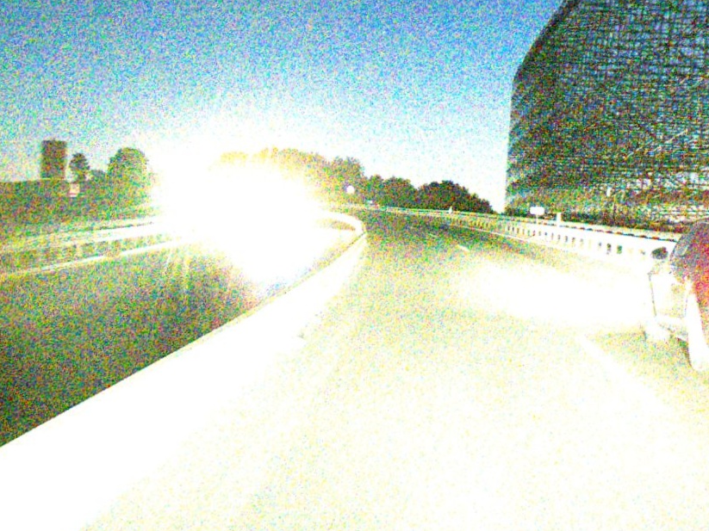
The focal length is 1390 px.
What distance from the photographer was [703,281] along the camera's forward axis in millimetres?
12698

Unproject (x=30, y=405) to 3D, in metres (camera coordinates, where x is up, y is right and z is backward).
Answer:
(-0.99, -2.40, -10.82)

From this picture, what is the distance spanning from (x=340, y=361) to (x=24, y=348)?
3.54 m

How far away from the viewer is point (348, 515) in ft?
22.9

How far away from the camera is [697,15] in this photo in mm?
57184

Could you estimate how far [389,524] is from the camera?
673 cm

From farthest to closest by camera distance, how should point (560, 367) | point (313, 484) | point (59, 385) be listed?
point (560, 367), point (59, 385), point (313, 484)

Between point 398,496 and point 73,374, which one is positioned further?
point 73,374

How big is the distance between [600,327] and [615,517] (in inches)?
423

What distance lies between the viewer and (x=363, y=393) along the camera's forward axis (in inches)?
447

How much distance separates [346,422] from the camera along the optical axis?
994cm

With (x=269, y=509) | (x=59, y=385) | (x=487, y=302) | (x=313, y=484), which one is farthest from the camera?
(x=487, y=302)

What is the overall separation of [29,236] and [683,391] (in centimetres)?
2190

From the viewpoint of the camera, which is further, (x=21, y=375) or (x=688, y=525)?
(x=21, y=375)

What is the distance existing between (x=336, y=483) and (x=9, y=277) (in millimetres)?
21663

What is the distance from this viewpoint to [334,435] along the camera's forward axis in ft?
31.0

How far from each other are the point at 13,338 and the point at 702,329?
773 centimetres

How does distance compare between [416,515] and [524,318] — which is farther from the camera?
[524,318]

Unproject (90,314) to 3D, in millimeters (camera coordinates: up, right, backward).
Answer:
(-621, -3550, -19400)

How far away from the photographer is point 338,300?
22054mm

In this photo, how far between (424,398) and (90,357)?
14.6 ft

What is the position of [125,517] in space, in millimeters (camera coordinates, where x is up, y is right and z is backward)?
(-1169, -1106, -7007)

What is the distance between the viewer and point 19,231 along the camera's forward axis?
31.0 meters
